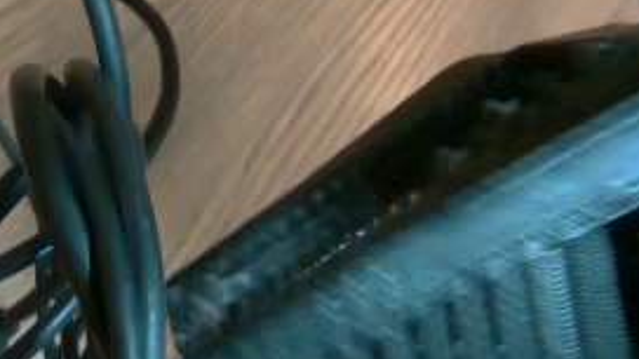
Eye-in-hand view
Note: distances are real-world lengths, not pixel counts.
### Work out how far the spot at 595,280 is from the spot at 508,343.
I get 1.2 cm.

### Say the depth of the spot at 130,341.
Looks like 8.1 cm.

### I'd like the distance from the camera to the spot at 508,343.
Looks like 9.9 cm.

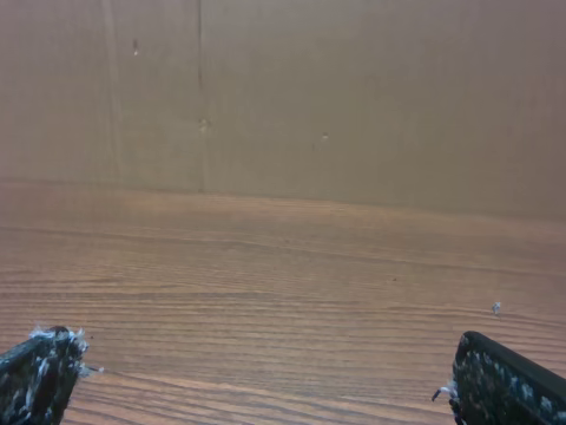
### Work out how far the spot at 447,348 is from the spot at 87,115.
I get 60.2 cm.

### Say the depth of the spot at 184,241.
Looks like 50.0 cm.

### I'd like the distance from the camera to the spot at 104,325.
Looks like 35.4 cm.

